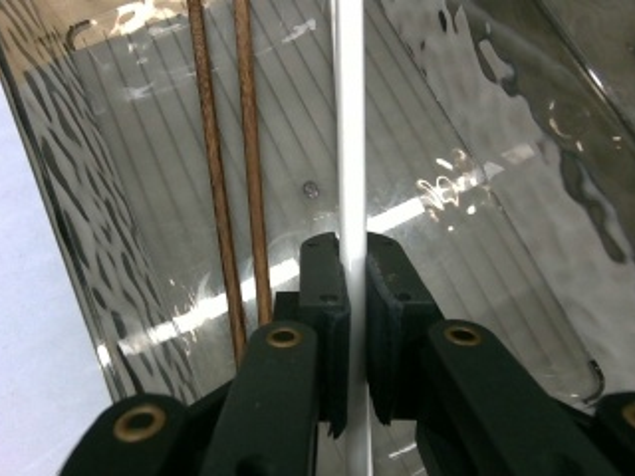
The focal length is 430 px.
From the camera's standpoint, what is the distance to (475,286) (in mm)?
182

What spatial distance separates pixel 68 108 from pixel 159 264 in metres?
0.07

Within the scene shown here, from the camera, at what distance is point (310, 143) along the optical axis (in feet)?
0.64

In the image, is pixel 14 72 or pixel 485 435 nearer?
pixel 485 435

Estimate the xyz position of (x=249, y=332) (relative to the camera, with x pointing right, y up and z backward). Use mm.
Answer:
(-27, -37, -169)

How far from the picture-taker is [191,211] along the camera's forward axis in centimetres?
18.4

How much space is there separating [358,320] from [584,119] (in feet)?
0.33

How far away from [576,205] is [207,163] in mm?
144

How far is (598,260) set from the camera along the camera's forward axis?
0.497 ft

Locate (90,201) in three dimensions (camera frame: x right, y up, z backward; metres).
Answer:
(-0.073, 0.012, -0.137)

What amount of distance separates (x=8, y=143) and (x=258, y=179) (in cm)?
11.6

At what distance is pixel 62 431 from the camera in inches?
6.35

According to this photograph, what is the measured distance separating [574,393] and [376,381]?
13.0cm

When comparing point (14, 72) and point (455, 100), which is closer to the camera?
point (14, 72)

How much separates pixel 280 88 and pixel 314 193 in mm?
55

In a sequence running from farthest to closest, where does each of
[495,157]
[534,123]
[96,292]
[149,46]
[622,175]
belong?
[149,46] → [495,157] → [534,123] → [622,175] → [96,292]

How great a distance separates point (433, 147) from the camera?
19.6 centimetres

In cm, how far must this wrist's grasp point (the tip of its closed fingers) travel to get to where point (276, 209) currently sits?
7.9

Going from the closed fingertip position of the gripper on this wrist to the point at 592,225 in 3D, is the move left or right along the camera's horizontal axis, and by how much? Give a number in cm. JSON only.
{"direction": "right", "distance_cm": 8.6}

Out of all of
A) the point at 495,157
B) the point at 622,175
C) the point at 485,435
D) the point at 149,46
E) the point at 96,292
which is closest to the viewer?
the point at 485,435

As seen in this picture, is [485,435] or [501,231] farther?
[501,231]

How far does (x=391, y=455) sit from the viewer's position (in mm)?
163

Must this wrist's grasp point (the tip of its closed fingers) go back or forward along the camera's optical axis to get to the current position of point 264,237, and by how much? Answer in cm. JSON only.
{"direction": "forward", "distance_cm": 6.8}

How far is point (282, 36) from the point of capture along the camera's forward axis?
0.683ft

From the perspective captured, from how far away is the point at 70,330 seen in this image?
0.17 meters

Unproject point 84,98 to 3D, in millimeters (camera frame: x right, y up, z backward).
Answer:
(-106, 64, -193)

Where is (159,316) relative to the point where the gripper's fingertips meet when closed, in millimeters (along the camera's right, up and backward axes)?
(-67, -22, -46)
